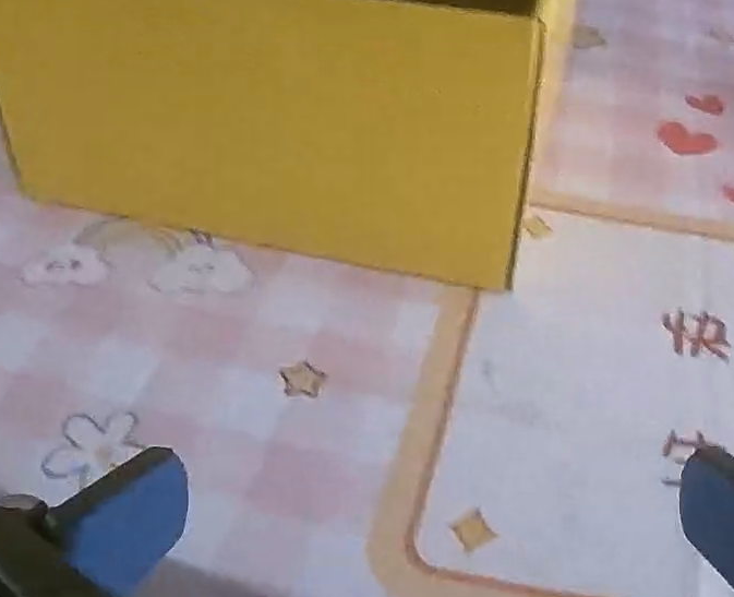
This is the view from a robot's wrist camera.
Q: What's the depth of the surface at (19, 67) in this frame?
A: 0.324 m
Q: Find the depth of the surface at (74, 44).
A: 0.307 m
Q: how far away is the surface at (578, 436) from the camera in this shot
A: 0.279 m
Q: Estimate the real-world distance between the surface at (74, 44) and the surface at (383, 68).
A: 0.132 m
